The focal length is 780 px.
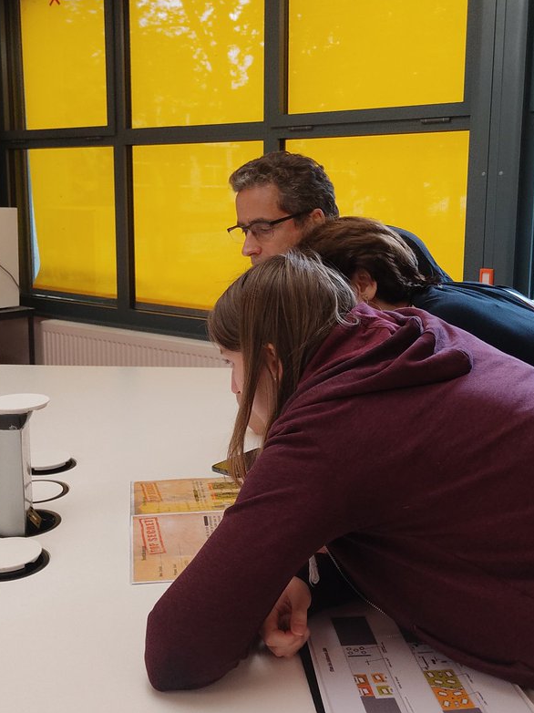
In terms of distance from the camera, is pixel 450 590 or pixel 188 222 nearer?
pixel 450 590

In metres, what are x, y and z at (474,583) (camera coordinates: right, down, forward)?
(0.23, 0.25, 0.88)

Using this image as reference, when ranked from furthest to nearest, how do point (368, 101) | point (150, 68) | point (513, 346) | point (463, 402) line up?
point (150, 68)
point (368, 101)
point (513, 346)
point (463, 402)

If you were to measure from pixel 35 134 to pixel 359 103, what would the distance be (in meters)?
1.93

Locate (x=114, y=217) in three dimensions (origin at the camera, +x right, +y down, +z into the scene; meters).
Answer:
(-0.79, -0.72, 4.02)

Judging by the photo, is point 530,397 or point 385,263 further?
point 385,263

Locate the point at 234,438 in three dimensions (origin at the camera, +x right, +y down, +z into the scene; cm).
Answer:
(-5, 11, 111)

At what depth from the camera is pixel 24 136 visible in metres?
4.23

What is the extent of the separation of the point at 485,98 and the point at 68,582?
2.32 meters

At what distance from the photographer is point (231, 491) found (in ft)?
4.81

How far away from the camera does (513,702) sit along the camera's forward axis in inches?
35.2

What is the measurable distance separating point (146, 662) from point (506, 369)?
537 millimetres

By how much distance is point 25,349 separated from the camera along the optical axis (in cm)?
436

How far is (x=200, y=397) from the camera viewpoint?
212 cm

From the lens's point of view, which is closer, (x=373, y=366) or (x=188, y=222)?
(x=373, y=366)

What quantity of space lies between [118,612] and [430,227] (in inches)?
94.4

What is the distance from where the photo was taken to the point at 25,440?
4.19 feet

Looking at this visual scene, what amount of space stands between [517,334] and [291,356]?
54 cm

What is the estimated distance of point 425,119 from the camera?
298 cm

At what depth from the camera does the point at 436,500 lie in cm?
86

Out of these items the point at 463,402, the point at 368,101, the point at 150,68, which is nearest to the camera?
the point at 463,402

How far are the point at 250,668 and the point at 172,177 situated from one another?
3129mm

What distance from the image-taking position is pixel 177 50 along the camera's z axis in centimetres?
364
